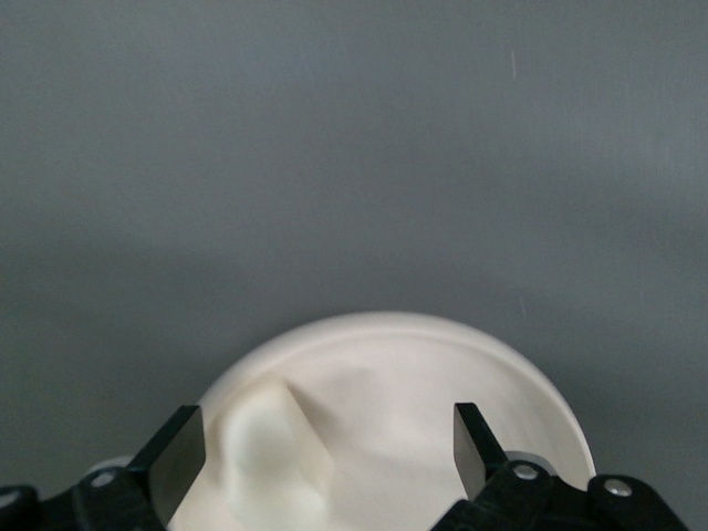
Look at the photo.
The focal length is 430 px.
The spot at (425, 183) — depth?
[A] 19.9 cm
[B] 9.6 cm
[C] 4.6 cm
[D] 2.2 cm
A

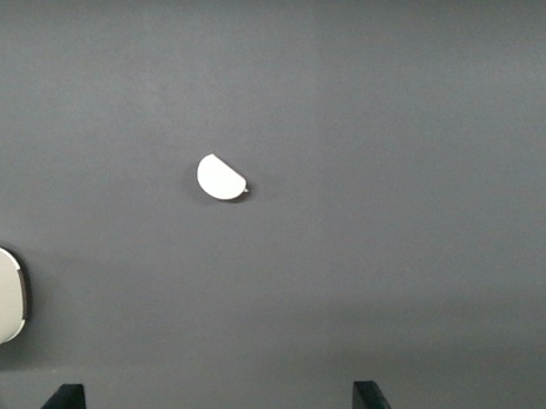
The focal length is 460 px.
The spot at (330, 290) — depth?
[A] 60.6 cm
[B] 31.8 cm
A

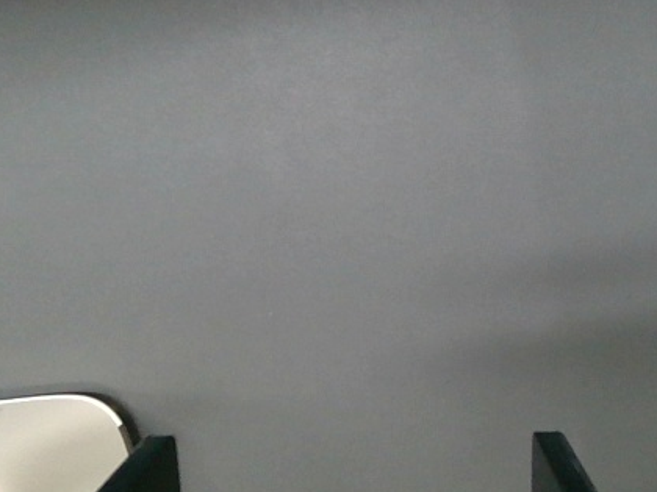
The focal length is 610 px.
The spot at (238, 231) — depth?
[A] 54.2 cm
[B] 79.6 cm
A

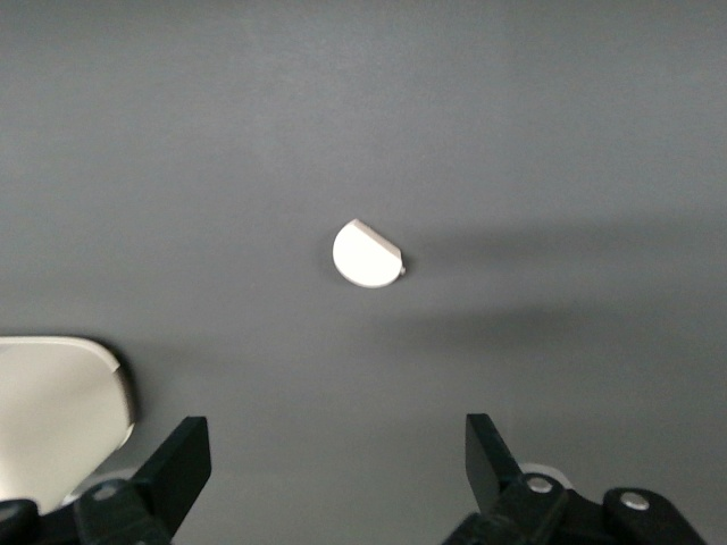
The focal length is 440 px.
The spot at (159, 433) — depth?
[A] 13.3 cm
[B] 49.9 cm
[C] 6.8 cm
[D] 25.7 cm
B

